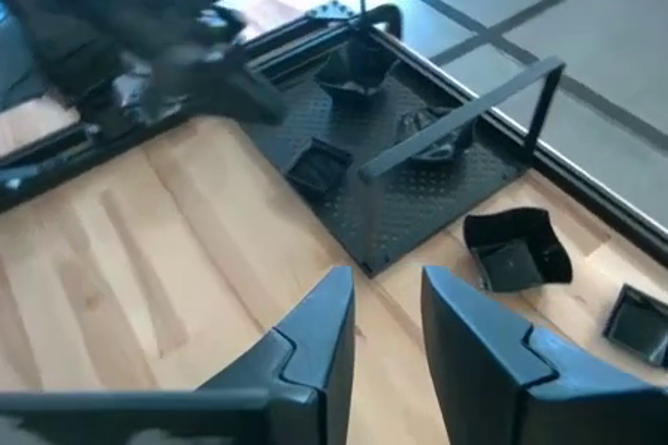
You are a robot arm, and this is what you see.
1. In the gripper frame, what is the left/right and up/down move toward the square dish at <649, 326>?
Move the gripper 25.4 cm right and 19.4 cm down.
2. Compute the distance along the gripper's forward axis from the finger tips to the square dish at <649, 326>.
27.1 cm or so.
